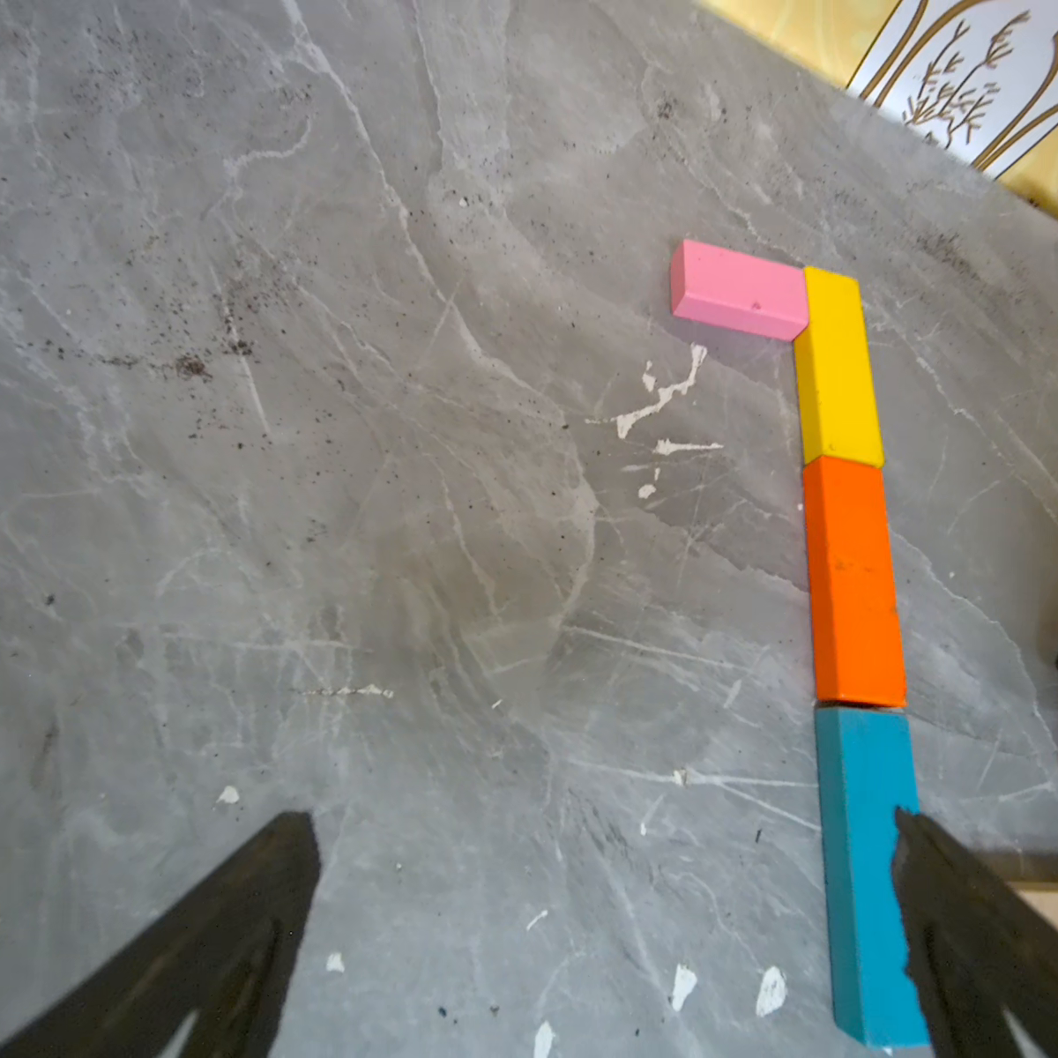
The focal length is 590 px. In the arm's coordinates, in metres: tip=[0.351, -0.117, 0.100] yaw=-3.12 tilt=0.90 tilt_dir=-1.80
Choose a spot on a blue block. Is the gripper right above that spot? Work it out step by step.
Blue block: at (863, 861)
Where the gripper would land: (500, 813)
Error right in the image ≈ 0.116 m
Error up in the image ≈ -0.015 m
Image right, in the arm's axes = (cos(yaw), sin(yaw)) = (cos(-3.12), sin(-3.12)) = (-1.000, -0.022)
Image up, in the arm's axes = (-sin(yaw), cos(yaw)) = (0.022, -1.000)
Move = error right · image right + error up · image up = 0.116 · (-1.000, -0.022) + (-0.015) · (0.022, -1.000) = (-0.116, 0.012) m
New position = tip + move = (0.351, -0.117) + (-0.116, 0.012) = (0.235, -0.105) m
Distance to move = √((-0.116)² + 0.012²) = 0.117 m
Lined up (within 0.02 m)? 0.117 ≥ 0.02, so no
